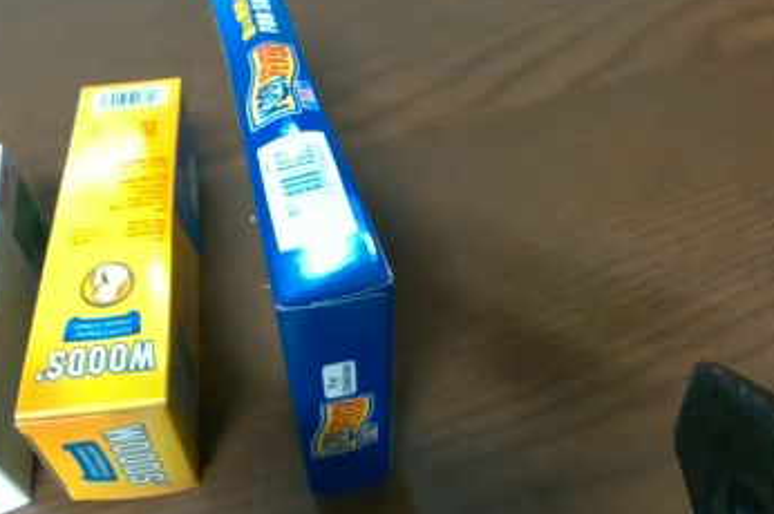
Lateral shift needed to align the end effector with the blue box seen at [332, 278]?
0.003 m to the right.
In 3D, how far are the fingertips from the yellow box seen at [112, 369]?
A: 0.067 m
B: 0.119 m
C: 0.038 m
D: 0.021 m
B
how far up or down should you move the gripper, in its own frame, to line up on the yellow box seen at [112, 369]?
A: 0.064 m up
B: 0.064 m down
B
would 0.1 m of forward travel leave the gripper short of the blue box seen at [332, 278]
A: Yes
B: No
B
